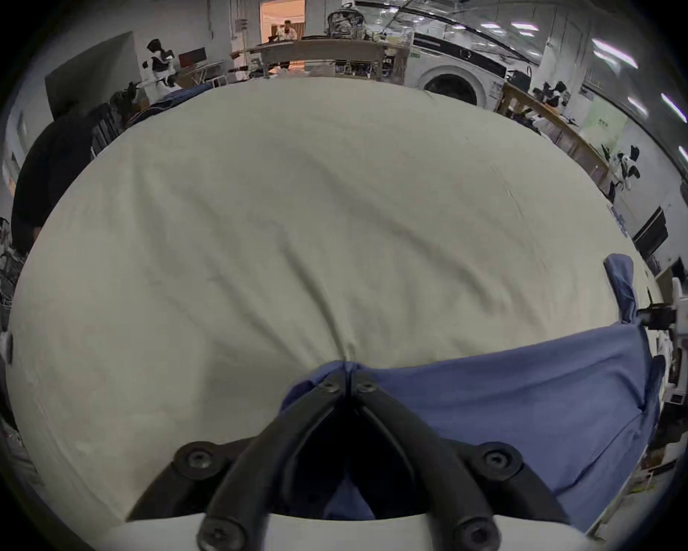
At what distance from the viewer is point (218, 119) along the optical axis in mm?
244

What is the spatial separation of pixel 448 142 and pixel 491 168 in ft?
0.228

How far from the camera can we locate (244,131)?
0.691 feet

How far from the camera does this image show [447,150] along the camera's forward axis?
0.218 metres

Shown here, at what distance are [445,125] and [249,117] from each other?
1.056 ft

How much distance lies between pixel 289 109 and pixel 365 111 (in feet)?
0.389

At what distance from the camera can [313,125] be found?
0.219 m

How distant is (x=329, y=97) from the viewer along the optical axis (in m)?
0.298

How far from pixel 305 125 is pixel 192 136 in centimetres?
17.2

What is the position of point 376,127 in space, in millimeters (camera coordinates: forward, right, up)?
(229, 42, 190)

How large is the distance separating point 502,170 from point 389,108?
0.215 metres

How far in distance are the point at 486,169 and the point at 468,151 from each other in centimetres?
4.4

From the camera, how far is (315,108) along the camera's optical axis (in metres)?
0.261

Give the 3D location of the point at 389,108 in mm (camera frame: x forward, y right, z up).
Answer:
(290, 79, 293)

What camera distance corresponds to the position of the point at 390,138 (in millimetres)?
215

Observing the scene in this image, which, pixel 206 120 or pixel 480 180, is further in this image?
pixel 206 120

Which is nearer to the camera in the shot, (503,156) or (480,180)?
(480,180)

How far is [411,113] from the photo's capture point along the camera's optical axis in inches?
11.47

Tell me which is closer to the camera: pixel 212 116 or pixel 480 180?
pixel 480 180

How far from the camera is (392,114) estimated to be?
270 mm

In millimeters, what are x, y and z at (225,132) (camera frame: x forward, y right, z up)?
(210, -157, 189)
